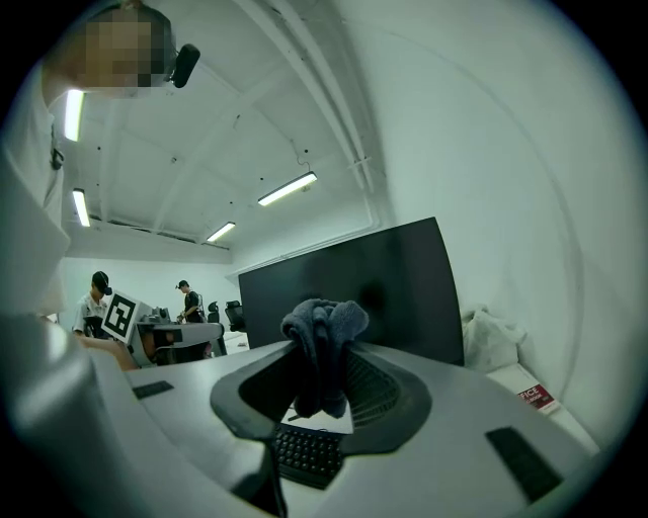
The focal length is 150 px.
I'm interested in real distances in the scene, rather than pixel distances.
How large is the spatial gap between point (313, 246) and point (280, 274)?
3.201 metres

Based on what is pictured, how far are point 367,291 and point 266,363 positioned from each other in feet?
0.996

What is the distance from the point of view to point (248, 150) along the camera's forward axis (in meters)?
2.041

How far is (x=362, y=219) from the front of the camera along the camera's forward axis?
3123mm

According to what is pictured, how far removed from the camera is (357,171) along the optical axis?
2328mm

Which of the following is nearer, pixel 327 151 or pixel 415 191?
pixel 415 191

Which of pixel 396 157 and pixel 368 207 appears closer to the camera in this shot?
pixel 396 157

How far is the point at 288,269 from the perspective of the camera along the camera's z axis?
42.1 cm

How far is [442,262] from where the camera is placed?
0.933 ft

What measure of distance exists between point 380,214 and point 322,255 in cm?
310.1

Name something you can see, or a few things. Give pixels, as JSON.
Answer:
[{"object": "cloth", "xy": [324, 334]}]

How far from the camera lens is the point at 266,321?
43.1 centimetres

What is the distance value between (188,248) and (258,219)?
250.1 cm

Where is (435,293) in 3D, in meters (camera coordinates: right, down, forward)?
(0.246, 0.064, 0.284)

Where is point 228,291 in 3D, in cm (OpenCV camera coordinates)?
(-317.2, 92.7, 463.6)

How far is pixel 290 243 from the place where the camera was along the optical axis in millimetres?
3961

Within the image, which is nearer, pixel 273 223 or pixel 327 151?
pixel 327 151

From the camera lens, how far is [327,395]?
0.086 meters
